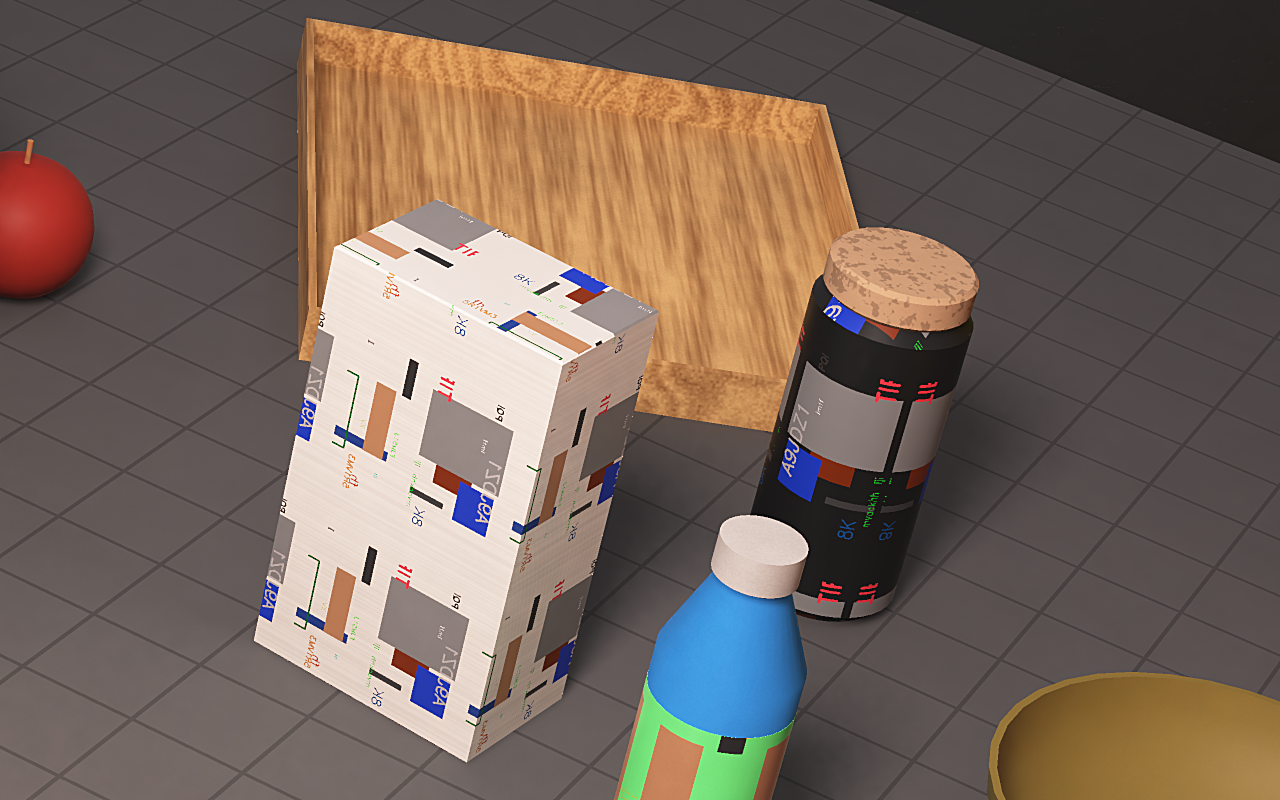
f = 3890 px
1. Distance of the box located at [452, 475] from the lens? Answer in a sentence.
The box located at [452, 475] is at a depth of 136 cm.
2. Distance of the bottle located at [724, 675] from the lens? Answer in a sentence.
The bottle located at [724, 675] is at a depth of 128 cm.
3. Distance of the jar located at [866, 413] from the lens? Answer in a sentence.
The jar located at [866, 413] is at a depth of 149 cm.
4. Distance of the tray located at [585, 193] from the lens? Answer in a sentence.
The tray located at [585, 193] is at a depth of 182 cm.
5. Distance of the surface at [825, 535] from the lens? Answer in a sentence.
The surface at [825, 535] is at a depth of 151 cm.
6. Distance of the surface at [209, 2] from the lens? Answer in a sentence.
The surface at [209, 2] is at a depth of 192 cm.
7. I'd like the distance from the camera to the surface at [352, 582]. Answer in a sentence.
The camera sees the surface at [352, 582] at a depth of 140 cm.
